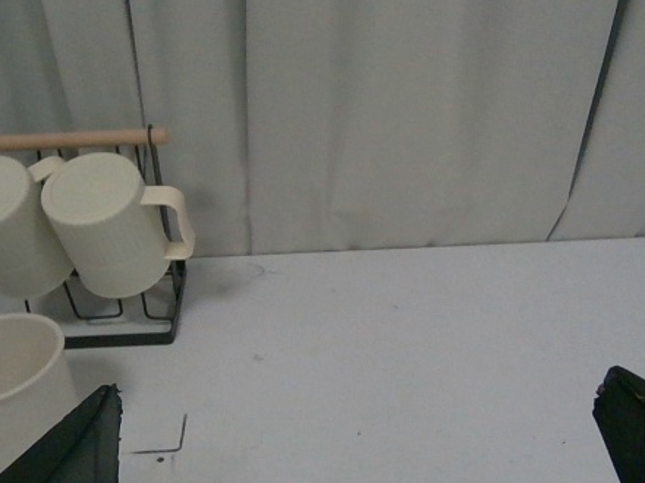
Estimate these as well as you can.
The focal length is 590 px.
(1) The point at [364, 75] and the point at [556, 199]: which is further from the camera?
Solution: the point at [556, 199]
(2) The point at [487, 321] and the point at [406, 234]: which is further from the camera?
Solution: the point at [406, 234]
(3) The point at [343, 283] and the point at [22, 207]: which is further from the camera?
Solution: the point at [343, 283]
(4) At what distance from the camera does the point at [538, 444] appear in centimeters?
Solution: It's about 42.8 centimeters away.
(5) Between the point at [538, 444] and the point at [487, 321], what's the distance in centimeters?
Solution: Close to 15.0 centimeters.
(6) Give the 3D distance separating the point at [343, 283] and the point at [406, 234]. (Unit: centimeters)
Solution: approx 10.2 centimeters
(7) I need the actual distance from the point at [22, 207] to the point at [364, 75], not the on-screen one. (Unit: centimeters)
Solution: Roughly 31.2 centimeters in a straight line.
